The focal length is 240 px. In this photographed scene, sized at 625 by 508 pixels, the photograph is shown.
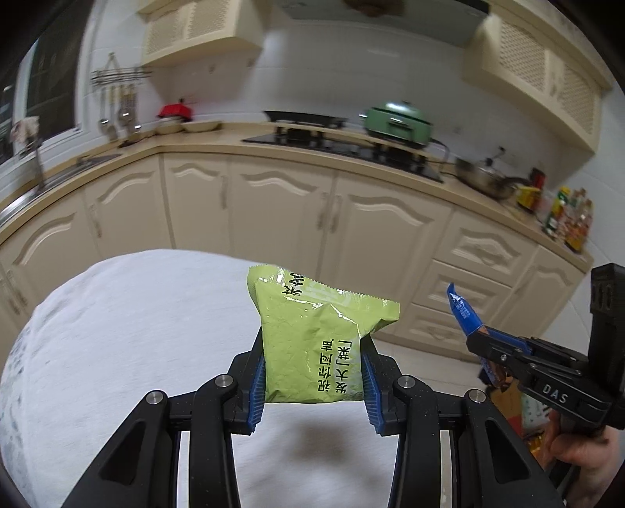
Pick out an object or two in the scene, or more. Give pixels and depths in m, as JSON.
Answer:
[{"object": "green snack packet", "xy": [313, 344], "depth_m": 0.098}, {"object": "white-clothed tabletop", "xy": [137, 332], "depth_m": 0.186}, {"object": "green pot", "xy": [399, 119], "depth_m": 0.670}]

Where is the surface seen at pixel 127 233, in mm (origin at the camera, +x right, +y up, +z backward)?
(-779, 151, -806)

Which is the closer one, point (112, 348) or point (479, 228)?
point (112, 348)

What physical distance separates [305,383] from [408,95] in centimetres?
128.0

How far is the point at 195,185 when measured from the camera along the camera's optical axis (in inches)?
34.93

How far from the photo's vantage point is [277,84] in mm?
1024

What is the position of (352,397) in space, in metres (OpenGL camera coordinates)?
(0.016, -0.054, -0.094)

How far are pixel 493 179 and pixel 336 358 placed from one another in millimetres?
971

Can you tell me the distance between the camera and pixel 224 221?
95.5 cm

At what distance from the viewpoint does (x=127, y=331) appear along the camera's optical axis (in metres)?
0.184

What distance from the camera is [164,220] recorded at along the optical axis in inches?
39.76

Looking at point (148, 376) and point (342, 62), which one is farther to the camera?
point (342, 62)

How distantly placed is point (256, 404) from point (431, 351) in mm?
1199

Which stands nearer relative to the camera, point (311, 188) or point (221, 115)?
point (311, 188)

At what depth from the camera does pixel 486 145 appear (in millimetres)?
908

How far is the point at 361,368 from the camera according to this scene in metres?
0.096

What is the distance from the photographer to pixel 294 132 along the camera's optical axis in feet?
2.744
